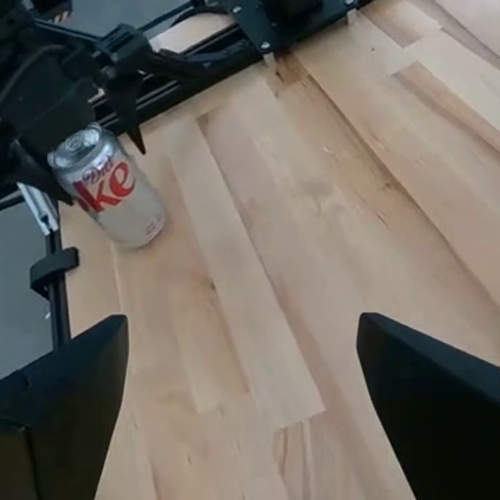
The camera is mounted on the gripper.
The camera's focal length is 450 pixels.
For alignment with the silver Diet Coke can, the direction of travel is left.
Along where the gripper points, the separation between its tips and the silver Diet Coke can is 28.8 cm.
